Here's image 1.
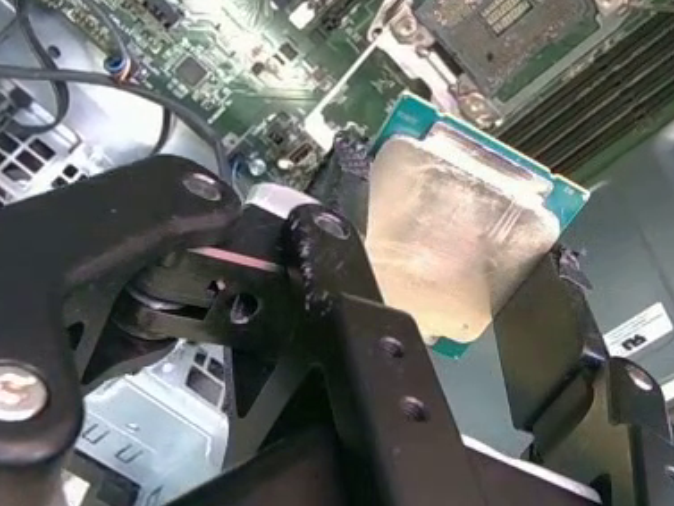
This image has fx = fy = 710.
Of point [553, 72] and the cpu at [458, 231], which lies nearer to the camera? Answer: the cpu at [458, 231]
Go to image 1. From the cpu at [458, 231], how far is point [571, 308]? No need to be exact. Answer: 0.03 m
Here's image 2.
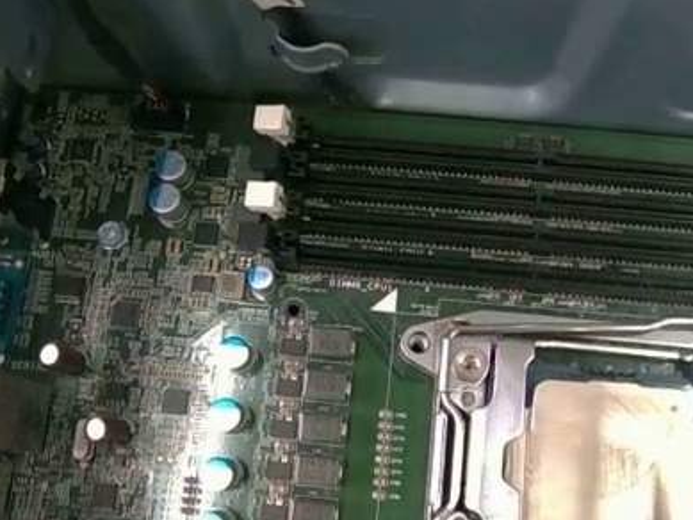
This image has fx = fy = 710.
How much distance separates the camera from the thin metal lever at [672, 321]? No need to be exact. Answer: 0.17 m
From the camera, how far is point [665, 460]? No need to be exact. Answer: 0.16 m
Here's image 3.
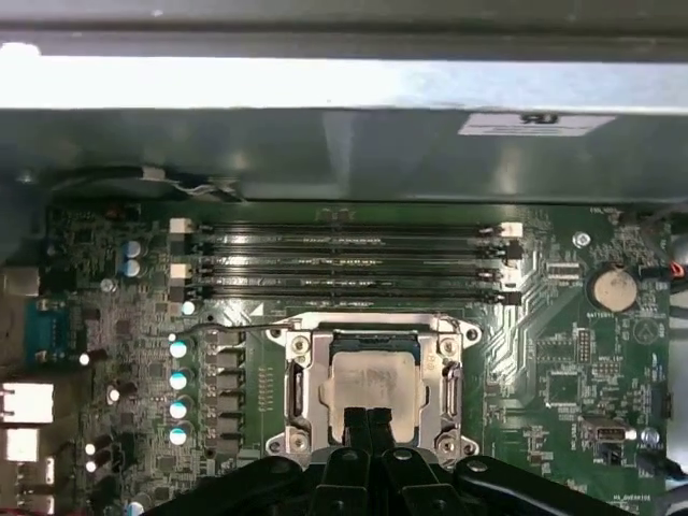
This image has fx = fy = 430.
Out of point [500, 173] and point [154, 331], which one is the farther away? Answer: point [154, 331]
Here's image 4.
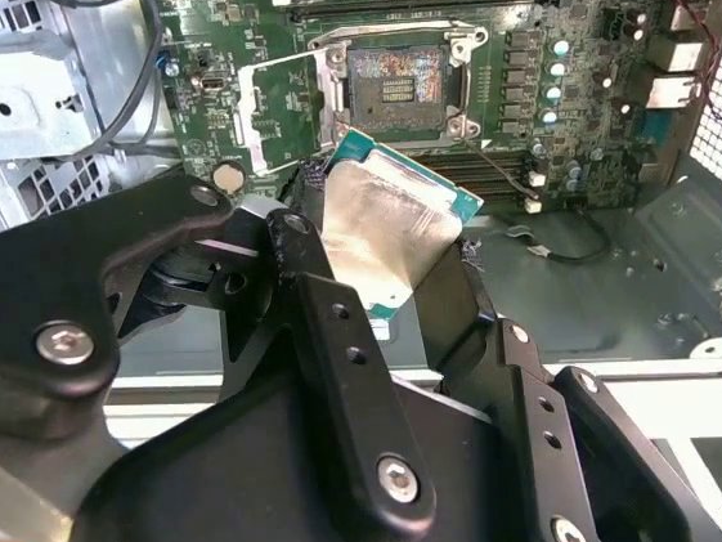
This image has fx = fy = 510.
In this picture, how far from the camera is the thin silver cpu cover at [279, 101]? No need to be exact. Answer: 0.31 m
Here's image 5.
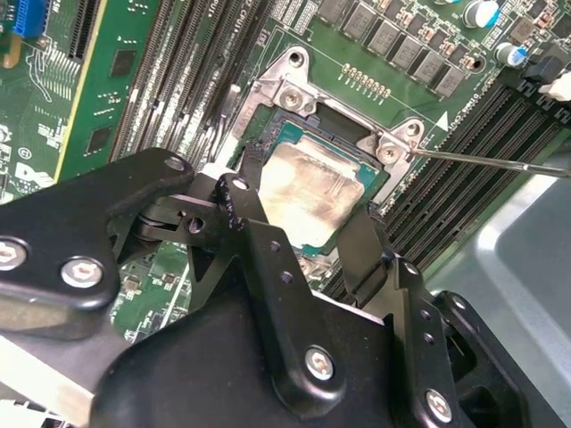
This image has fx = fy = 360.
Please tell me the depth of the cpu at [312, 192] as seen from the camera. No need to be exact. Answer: 0.15 m
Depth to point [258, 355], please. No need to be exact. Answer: 0.07 m
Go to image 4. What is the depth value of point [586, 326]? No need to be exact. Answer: 0.27 m
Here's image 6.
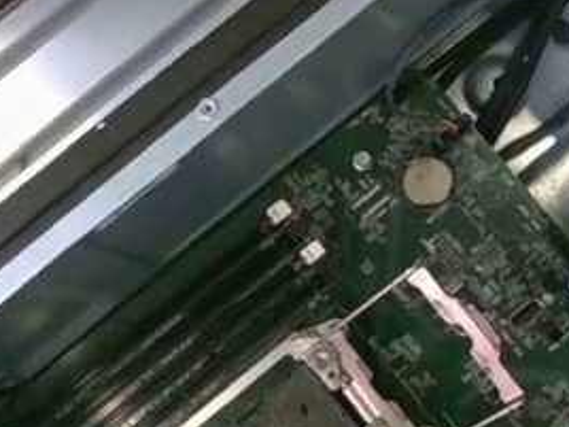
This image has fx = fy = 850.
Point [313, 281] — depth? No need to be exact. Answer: 0.33 m
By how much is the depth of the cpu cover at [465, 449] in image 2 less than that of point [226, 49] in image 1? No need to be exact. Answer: 0.16 m
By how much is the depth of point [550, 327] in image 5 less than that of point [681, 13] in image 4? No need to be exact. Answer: 0.14 m
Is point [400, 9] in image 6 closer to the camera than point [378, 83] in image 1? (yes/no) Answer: yes
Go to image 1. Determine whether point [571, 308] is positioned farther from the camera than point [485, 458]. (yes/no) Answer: yes
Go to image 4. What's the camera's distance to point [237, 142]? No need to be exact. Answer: 0.33 m
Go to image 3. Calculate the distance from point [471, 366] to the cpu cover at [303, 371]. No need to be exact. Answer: 0.08 m
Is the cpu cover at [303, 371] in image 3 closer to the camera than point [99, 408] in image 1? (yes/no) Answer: yes
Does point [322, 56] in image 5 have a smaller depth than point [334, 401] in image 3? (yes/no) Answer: yes
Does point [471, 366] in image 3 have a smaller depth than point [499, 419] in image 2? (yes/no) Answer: no
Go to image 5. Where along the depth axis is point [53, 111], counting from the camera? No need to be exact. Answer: 0.14 m
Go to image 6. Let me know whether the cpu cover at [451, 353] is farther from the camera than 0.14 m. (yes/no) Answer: yes
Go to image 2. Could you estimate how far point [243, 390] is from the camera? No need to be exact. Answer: 0.17 m
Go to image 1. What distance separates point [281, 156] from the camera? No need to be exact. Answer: 0.34 m
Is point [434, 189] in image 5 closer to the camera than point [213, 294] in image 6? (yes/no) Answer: yes
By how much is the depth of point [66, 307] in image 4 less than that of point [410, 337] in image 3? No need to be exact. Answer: 0.14 m
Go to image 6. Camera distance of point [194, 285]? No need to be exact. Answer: 0.34 m
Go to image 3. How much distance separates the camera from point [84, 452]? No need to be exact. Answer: 0.20 m
